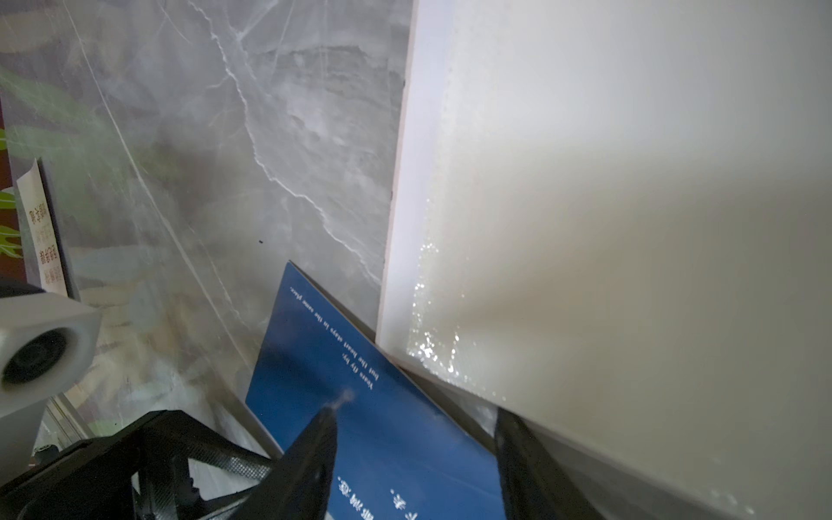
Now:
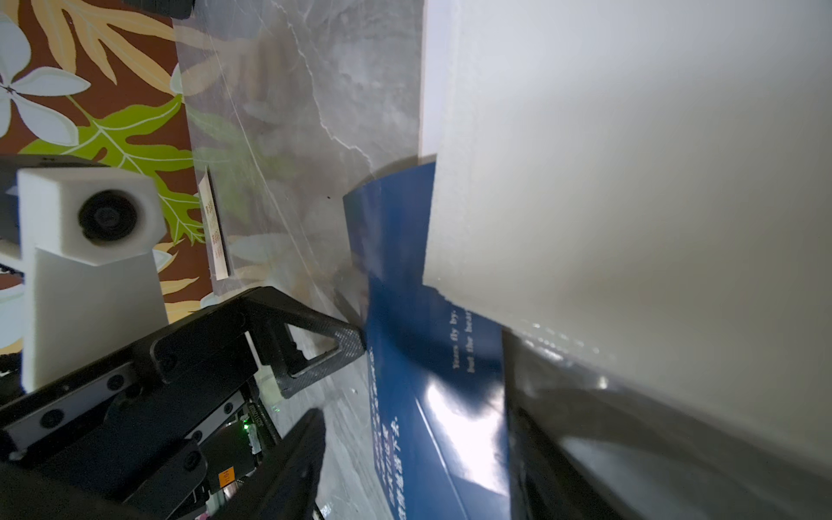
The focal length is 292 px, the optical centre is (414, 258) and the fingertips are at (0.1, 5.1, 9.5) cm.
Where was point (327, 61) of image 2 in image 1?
[270, 95]
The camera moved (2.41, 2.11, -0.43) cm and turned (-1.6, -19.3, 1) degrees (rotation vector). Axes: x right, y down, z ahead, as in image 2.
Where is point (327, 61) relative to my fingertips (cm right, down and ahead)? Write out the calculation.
Same point in image 1: (270, 95)
Lens distortion: small
With the camera's turn undone = (270, 95) rotated by (1.6, 19.3, -1) degrees = (375, 102)
Disparity in x = 375 - 327 = 48 px
Pixels from centre = 375 - 414 = -39 px
Depth = (focal length × move right - pixels from centre × move ahead) / disparity = (292 × 2.41 - (-39) × (-0.43)) / 48 = (703.72 - 16.77) / 48 = 686.95 / 48 = 14.3 cm
Right of the camera ≈ -4.3 cm
Down from the camera ≈ -9.0 cm
Offset = (right, down, depth) - fingertips = (-4.3, -9.0, 14.3) - (0.1, 5.1, 9.5) = (-4.4, -14.1, 4.8) cm
Between the fingers? no
